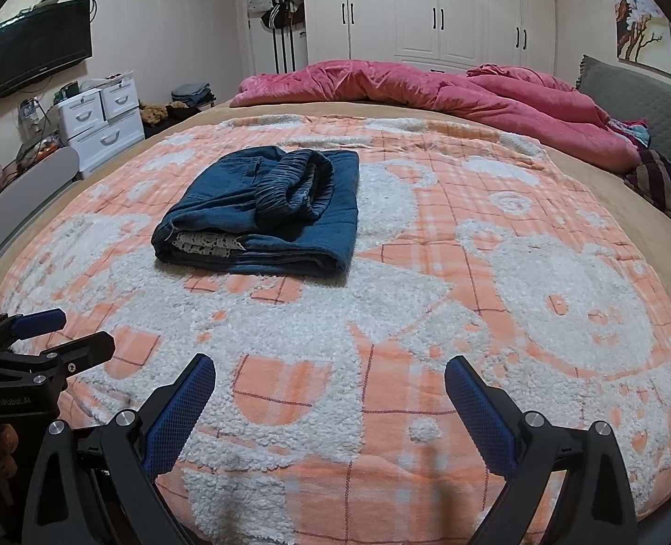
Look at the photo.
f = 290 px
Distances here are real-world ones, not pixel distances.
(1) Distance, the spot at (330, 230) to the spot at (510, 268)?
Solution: about 168 mm
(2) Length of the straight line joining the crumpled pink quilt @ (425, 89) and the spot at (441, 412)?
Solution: about 998 mm
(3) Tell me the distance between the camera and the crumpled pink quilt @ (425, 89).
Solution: about 796 mm
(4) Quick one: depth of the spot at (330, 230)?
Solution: about 252 mm
